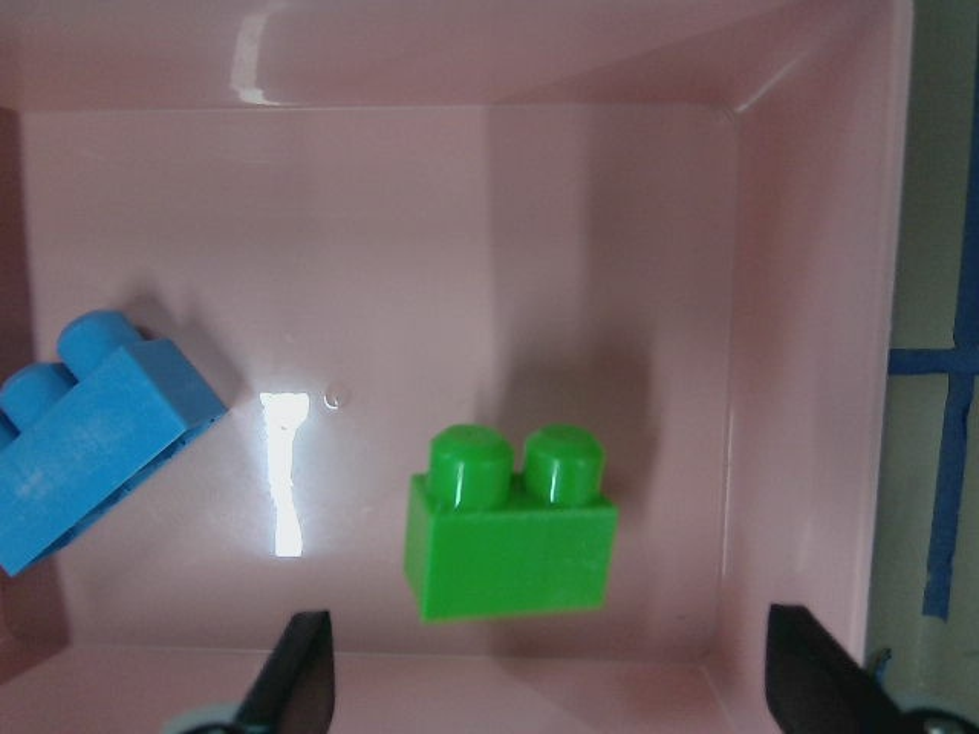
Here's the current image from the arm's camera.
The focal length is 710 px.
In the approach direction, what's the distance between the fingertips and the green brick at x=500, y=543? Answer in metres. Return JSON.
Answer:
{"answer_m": 0.04}
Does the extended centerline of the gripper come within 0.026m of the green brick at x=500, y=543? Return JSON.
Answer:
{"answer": true}
